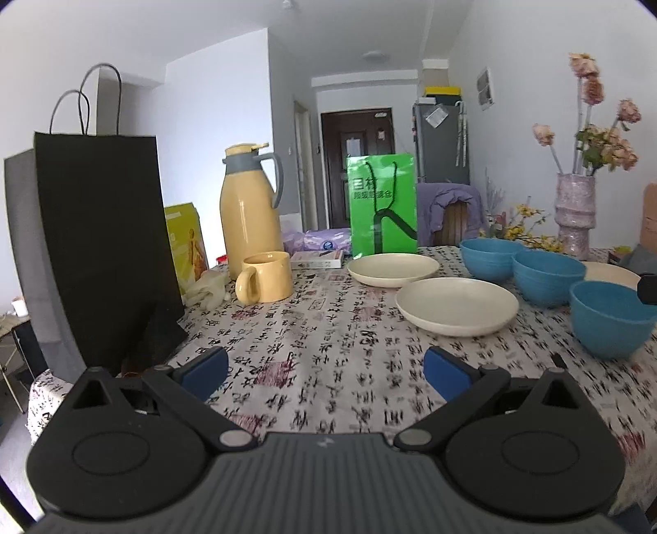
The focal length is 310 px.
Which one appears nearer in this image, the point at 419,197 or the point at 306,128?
the point at 419,197

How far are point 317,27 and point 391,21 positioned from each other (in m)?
0.788

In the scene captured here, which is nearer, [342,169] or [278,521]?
[278,521]

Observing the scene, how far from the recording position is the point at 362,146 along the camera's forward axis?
474.0cm

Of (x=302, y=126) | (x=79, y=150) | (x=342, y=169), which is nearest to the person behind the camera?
(x=79, y=150)

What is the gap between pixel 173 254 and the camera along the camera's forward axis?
1.791ft

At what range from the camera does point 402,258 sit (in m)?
0.705

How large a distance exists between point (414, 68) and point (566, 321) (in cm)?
463.8

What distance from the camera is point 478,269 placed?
0.545m

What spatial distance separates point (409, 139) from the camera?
450.7 centimetres

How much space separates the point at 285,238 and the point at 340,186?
435.1cm

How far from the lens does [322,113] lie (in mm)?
4646

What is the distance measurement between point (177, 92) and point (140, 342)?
3516mm

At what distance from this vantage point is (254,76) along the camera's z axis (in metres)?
2.577

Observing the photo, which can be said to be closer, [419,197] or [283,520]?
[283,520]

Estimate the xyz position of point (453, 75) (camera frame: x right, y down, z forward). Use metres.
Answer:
(1.499, -2.382, 2.912)

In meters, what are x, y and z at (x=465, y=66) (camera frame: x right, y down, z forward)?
(1.389, -2.100, 2.365)

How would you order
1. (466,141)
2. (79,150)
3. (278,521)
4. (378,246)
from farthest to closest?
(466,141)
(378,246)
(79,150)
(278,521)

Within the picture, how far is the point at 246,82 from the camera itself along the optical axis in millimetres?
2611

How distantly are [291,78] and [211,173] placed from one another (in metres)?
1.605

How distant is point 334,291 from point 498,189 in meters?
2.151

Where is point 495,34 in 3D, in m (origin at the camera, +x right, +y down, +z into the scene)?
(1.219, -1.742, 1.473)

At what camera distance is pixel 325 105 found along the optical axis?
458.4cm
